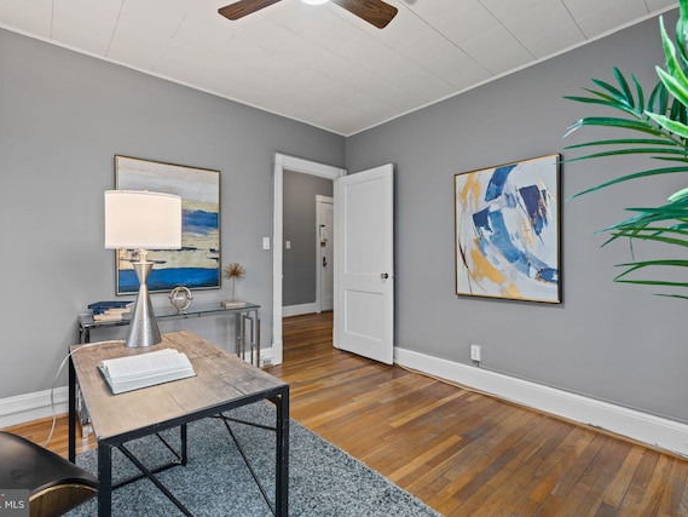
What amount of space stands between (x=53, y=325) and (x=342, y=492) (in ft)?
7.15

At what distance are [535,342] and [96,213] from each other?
330 cm

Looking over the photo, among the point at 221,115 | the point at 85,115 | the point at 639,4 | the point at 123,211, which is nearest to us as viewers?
the point at 123,211

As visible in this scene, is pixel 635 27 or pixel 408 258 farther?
pixel 408 258

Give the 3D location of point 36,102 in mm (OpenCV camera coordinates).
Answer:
(-2025, -1027, 2329)

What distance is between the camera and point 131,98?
271 centimetres

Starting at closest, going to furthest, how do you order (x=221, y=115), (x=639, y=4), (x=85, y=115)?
1. (x=639, y=4)
2. (x=85, y=115)
3. (x=221, y=115)

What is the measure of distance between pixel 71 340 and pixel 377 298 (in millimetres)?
2546

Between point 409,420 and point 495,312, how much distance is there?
1106mm

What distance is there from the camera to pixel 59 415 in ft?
7.84

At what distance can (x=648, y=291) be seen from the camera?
2223 millimetres

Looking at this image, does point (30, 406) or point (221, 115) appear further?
point (221, 115)

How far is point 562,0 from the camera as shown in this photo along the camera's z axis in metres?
2.06

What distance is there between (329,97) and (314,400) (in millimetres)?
2545

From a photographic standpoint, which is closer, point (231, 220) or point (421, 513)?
point (421, 513)

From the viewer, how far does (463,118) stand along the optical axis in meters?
3.11

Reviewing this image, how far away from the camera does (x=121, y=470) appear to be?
5.90ft

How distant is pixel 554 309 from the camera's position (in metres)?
2.60

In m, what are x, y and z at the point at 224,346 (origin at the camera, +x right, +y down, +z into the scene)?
(-1.08, 0.79, 3.22)

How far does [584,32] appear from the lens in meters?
2.34

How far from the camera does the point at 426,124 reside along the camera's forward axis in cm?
338

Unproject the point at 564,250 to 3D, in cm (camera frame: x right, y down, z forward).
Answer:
(150, -6, 254)

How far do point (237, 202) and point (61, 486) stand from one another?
2.57 meters
